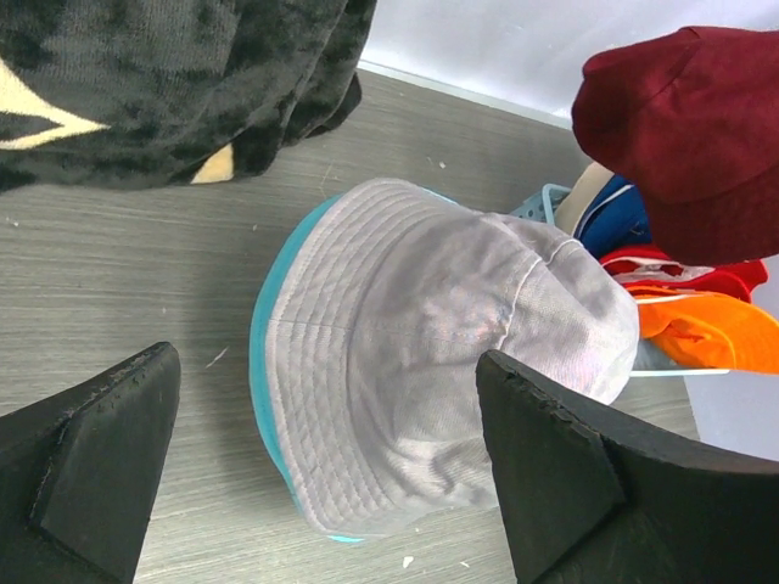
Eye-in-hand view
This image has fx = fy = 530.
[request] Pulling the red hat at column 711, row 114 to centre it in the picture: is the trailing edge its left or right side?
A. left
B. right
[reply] B
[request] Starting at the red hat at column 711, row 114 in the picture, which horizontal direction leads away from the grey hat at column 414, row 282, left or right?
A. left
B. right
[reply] B
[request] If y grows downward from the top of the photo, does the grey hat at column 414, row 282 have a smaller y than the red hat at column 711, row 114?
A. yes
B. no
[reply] B
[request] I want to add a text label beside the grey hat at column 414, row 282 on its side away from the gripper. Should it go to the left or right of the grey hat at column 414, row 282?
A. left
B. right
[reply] B
